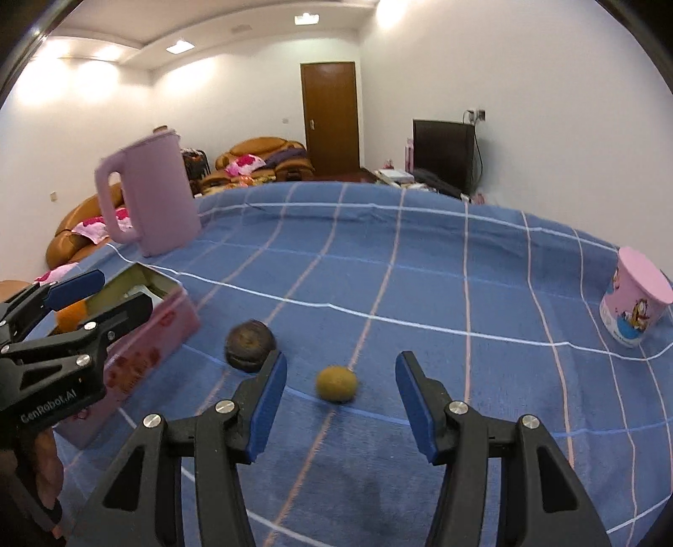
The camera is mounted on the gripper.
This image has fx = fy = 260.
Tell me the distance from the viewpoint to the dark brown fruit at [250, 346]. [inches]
Roughly 7 in.

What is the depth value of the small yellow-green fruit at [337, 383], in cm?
Looks like 16 cm.

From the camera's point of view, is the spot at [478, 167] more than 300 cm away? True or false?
false

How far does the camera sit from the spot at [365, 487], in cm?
Its depth is about 11 cm.

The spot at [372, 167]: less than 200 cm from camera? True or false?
false

